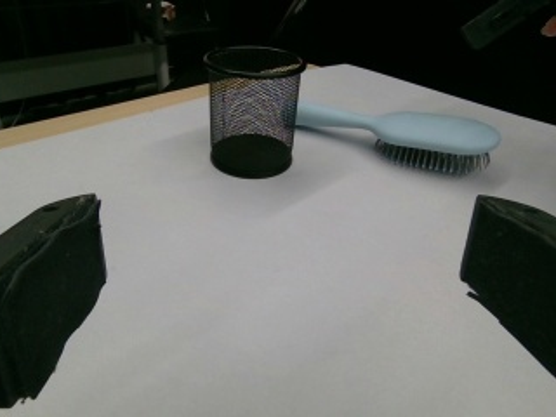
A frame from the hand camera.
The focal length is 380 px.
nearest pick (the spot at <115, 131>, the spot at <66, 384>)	spot at <66, 384>
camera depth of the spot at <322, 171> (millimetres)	379
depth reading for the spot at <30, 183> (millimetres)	323
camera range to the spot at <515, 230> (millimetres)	81
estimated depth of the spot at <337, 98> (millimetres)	547
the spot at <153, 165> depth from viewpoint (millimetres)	363
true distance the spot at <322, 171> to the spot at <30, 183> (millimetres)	271
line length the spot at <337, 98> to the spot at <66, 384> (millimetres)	480
